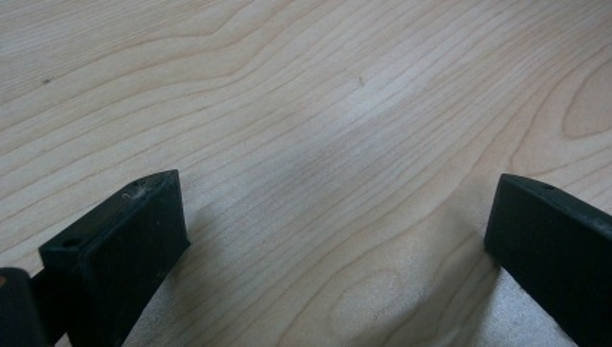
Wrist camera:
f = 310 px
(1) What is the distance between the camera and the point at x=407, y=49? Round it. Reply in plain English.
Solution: The point at x=407, y=49 appears at a camera distance of 13 cm.
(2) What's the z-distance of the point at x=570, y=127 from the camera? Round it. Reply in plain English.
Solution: From where the picture was taken, the point at x=570, y=127 is about 12 cm away.
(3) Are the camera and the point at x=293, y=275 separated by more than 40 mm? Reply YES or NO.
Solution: YES
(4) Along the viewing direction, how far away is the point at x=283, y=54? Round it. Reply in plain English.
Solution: The point at x=283, y=54 appears at a camera distance of 13 cm.
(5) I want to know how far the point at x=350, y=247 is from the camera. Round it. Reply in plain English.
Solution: From the viewpoint of this photo, the point at x=350, y=247 is 10 cm away.
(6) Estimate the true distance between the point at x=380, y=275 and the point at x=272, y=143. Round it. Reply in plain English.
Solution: A string stretched from the point at x=380, y=275 to the point at x=272, y=143 would measure 6 cm.
